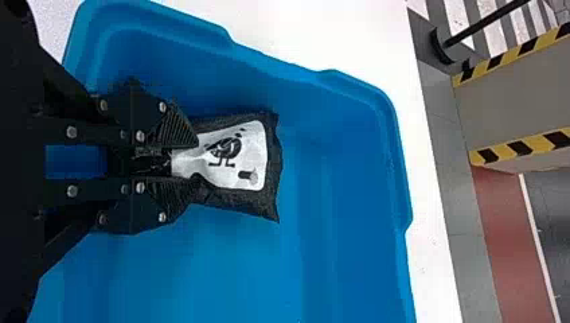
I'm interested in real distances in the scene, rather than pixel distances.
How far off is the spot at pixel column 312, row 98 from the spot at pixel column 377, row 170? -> Around 3.3 inches, point to point.
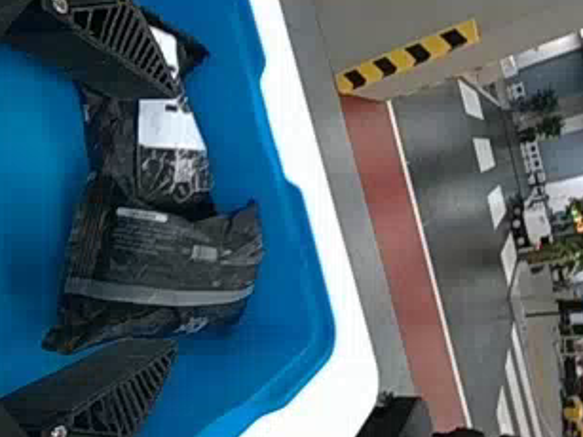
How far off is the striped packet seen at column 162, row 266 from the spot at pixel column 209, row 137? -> Around 4.3 inches, point to point.
